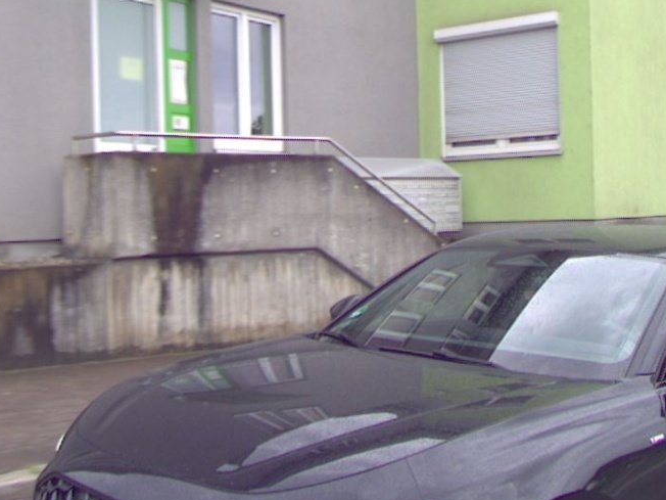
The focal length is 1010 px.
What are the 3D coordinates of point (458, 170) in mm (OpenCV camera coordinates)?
(1725, -1064, 14083)

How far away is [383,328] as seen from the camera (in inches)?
173

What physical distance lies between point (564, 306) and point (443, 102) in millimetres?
10425

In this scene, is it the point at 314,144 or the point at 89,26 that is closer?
the point at 89,26

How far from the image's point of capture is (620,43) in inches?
564

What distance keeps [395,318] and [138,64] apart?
6859 millimetres

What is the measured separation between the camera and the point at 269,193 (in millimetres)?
10054

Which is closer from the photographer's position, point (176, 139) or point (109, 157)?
point (109, 157)

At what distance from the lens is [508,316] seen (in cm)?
510

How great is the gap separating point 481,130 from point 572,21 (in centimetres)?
192

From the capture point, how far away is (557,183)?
13899mm

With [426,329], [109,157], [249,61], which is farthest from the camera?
[249,61]

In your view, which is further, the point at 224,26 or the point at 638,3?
the point at 638,3

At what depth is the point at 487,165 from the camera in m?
14.4

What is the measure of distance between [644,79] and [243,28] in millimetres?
6482

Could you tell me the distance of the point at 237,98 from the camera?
38.9ft

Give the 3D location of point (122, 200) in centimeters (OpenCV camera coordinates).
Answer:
(-189, -42, 899)

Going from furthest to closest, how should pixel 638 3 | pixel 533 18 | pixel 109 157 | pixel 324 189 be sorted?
pixel 638 3 → pixel 533 18 → pixel 324 189 → pixel 109 157

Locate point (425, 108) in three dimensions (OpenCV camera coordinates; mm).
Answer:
(1357, -2014, 14993)

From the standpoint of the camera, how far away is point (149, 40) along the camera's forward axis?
1066cm

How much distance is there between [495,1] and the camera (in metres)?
14.2

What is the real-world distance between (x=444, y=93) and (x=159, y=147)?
551 cm

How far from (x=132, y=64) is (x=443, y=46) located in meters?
5.82
